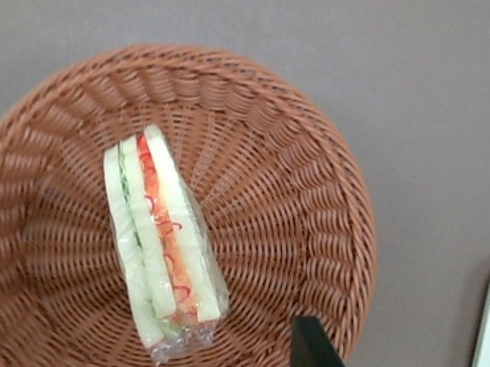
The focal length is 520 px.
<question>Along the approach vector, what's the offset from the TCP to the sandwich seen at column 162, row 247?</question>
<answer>It's 142 millimetres.</answer>
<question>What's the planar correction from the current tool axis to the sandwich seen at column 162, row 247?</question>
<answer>It's 1 millimetre to the right and 24 millimetres down in the gripper's frame.</answer>
